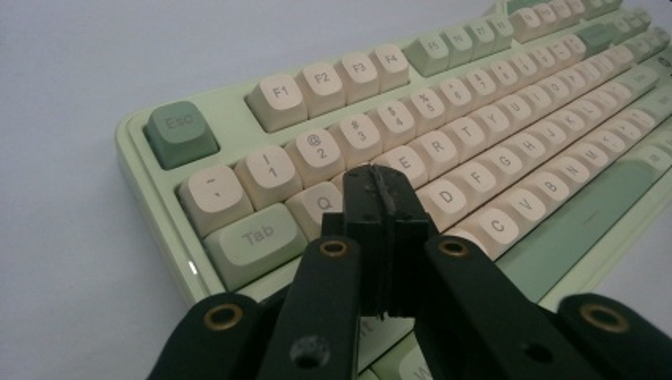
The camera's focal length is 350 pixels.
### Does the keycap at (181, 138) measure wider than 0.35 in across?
yep

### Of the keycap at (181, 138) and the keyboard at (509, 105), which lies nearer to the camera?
keycap

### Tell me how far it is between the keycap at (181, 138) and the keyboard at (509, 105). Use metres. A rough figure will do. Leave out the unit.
0.15

